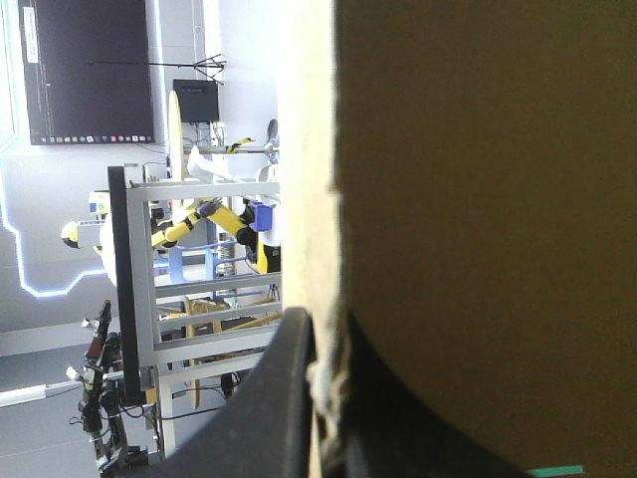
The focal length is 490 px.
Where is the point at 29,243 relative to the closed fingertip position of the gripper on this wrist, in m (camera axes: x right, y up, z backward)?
(-2.930, -0.265, -4.992)

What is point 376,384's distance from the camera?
8.2 cm

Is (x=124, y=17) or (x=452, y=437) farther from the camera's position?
(x=124, y=17)

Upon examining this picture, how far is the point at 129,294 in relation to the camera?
1.889m

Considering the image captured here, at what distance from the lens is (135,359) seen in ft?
6.293

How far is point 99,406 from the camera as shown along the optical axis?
217.2 cm

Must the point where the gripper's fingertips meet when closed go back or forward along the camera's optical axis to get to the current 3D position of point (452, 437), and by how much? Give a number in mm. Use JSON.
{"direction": "back", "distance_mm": 54}

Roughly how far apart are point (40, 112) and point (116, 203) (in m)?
4.016

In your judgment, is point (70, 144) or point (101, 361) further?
point (70, 144)

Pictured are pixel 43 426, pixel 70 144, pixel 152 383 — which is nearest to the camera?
pixel 152 383

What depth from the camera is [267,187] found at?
2028mm

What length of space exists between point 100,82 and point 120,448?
162.66 inches

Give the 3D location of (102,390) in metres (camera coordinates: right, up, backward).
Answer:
(-0.925, -0.769, -2.166)

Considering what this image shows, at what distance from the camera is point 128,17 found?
542.3 cm

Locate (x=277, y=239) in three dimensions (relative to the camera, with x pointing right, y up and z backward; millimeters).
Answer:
(-266, -179, -3521)

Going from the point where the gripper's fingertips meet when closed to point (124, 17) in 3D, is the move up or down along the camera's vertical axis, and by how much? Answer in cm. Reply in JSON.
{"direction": "up", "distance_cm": 218.2}

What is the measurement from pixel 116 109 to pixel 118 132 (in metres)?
0.258

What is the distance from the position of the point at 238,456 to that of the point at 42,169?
582.2cm

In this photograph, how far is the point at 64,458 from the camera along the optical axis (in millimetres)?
3657

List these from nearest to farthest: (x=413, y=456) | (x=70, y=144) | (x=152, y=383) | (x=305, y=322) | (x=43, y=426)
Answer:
(x=413, y=456), (x=305, y=322), (x=152, y=383), (x=43, y=426), (x=70, y=144)

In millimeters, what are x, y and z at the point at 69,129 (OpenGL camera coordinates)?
(-2602, 901, -5275)

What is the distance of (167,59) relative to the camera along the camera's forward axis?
18.438 ft

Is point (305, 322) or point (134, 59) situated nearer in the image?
point (305, 322)

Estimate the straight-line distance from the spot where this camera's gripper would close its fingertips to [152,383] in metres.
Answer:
2.197

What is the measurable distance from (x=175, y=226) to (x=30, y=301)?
1629mm

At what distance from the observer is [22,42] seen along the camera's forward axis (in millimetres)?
5020

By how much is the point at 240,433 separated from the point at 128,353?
2.031 metres
